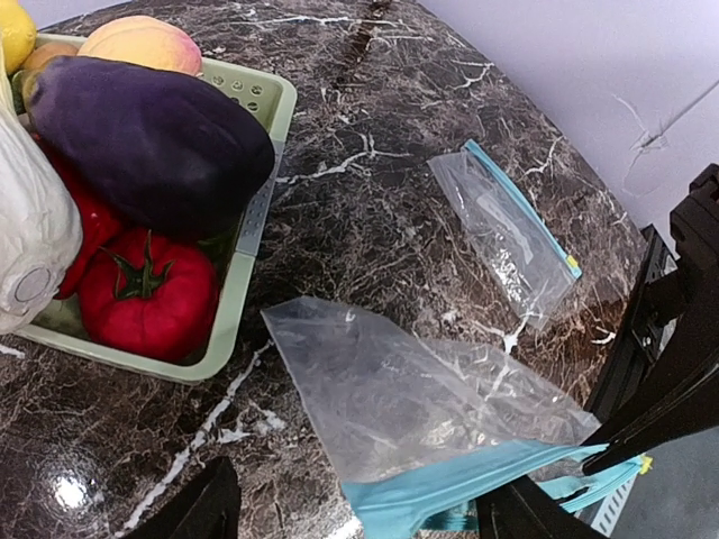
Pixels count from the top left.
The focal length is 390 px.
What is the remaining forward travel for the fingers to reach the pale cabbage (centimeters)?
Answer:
3.7 cm
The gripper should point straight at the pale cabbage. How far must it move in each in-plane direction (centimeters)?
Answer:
10.9 cm left; 5.9 cm up
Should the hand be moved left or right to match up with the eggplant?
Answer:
Left
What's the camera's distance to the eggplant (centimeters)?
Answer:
13.6 cm
